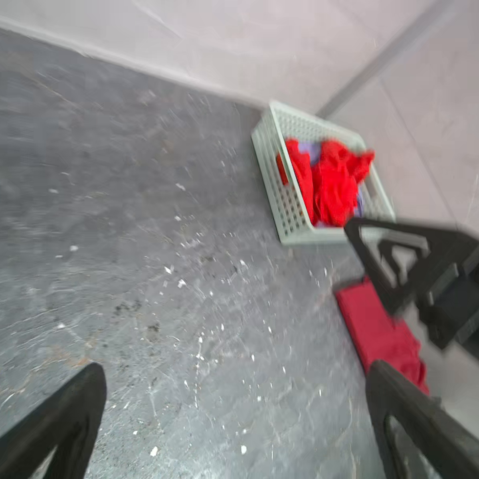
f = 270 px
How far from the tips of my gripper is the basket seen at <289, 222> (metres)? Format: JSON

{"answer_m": 0.414}

